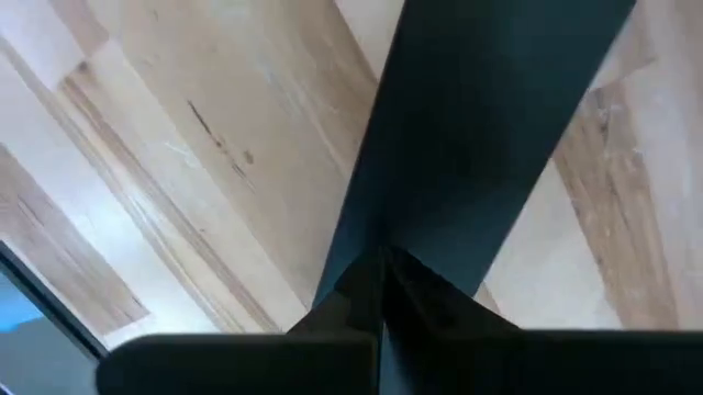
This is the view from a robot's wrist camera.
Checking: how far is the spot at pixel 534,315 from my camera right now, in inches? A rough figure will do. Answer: The camera sees the spot at pixel 534,315 at a depth of 6 in.
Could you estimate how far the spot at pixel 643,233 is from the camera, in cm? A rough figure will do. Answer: In camera coordinates, the spot at pixel 643,233 has a depth of 14 cm.
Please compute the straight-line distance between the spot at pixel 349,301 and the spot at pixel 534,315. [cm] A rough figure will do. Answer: The real-world distance between the spot at pixel 349,301 and the spot at pixel 534,315 is approximately 12 cm.
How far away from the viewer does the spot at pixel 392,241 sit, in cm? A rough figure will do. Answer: The spot at pixel 392,241 is at a depth of 13 cm.
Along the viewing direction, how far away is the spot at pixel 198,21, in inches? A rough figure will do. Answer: From where the picture was taken, the spot at pixel 198,21 is about 5 in away.
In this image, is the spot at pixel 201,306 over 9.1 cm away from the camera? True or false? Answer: True.
